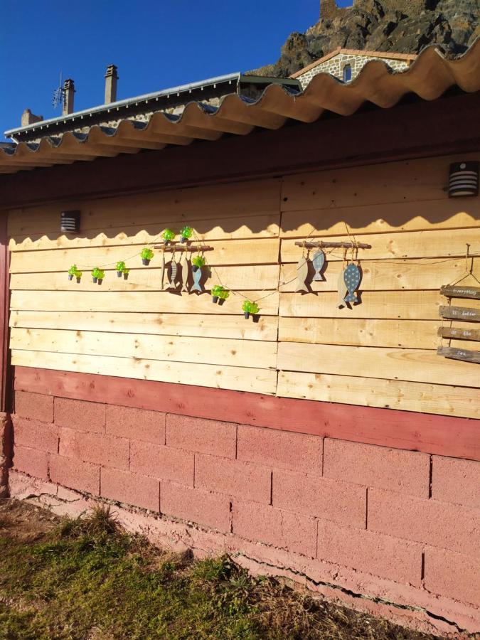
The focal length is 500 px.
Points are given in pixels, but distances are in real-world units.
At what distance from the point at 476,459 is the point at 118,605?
253 centimetres

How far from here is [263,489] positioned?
3783 millimetres

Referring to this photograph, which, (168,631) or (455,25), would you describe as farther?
(455,25)

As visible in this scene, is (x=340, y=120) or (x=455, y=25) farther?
(x=455, y=25)

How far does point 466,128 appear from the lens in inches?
120

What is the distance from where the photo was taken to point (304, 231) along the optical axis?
371 cm

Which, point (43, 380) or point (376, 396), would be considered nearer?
point (376, 396)

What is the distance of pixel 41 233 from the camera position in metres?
5.11

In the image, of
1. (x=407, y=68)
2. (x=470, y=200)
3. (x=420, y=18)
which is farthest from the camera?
(x=420, y=18)

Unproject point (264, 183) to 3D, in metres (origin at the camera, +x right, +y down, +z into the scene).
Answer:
(0.19, -1.05, 3.90)

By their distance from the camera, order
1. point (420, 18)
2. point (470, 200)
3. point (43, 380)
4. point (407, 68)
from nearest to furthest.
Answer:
point (407, 68)
point (470, 200)
point (43, 380)
point (420, 18)

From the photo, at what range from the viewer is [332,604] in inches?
134

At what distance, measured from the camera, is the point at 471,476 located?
309 cm

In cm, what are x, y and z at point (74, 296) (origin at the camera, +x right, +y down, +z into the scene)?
(-159, -23, 485)

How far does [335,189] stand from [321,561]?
2.63 meters

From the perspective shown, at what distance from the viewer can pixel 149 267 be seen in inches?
173

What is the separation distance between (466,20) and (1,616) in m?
57.5

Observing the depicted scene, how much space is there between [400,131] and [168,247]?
6.56 ft

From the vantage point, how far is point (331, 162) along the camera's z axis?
353 centimetres

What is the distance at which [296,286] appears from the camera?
368 centimetres

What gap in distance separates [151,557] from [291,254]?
2.64 meters

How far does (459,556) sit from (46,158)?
4.33 metres

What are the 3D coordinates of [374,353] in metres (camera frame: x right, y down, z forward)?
(0.91, 0.23, 3.40)
